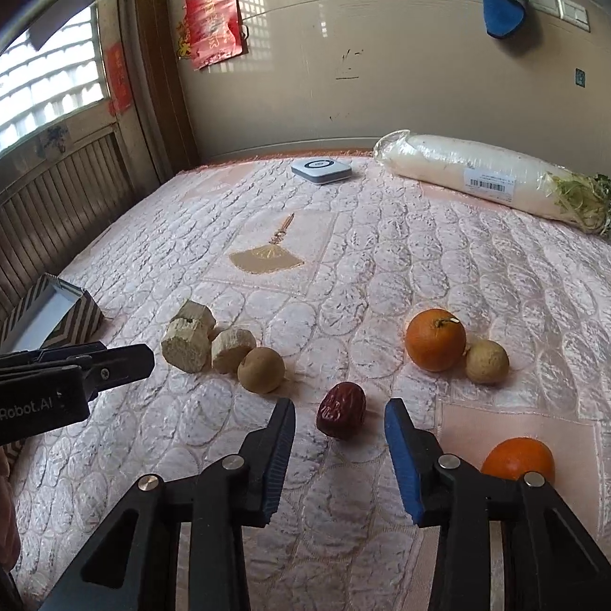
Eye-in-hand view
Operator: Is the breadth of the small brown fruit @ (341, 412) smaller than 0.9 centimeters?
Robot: No.
